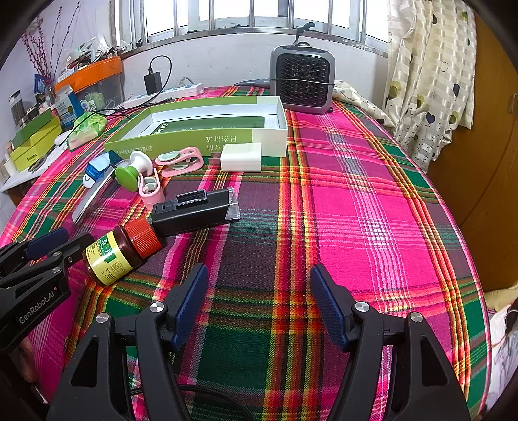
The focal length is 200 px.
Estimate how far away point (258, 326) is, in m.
0.101
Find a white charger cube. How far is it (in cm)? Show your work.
Pixel: (238, 157)
Opposite edges: (220, 158), (261, 157)
Apparent size = sqrt((261 - 220)^2 + (158 - 157)^2) = 41 px
Real size: about 3.9 cm
Depth = focal length * real size / apparent size = 200 * 3.9 / 41 = 19.0 cm
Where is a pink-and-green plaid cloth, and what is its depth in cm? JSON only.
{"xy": [346, 202], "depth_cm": 16.8}
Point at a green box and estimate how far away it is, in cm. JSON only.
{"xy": [206, 123], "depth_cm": 28.6}
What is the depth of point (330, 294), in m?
0.084
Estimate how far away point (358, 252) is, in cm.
13.3
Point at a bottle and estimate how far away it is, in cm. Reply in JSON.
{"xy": [119, 252], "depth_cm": 10.2}
